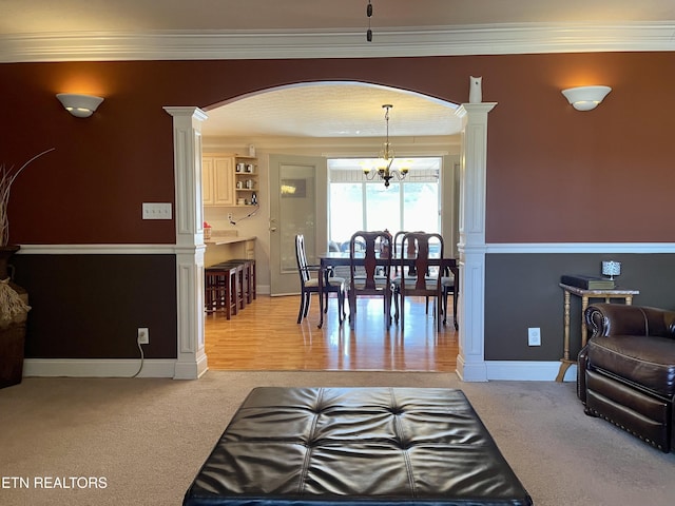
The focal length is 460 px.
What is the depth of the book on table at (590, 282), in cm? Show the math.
Opposite edges: (559, 280), (615, 285)
True size ≈ 36.3 cm
Apparent size = √((615 - 559)² + (285 - 280)²) = 56 px
Distance from the camera = focal length · true size / apparent size = 460 · 36.3 / 56 = 298.2 cm
